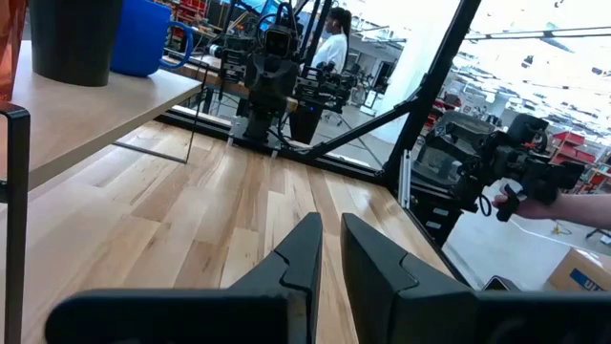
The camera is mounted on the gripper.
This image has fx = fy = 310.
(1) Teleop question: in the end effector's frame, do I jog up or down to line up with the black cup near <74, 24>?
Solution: up
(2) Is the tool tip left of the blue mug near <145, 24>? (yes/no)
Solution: No.
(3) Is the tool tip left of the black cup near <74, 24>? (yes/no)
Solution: No.
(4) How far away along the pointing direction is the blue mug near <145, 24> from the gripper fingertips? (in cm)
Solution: 31.6
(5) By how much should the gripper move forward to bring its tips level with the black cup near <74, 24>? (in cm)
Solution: 20.3
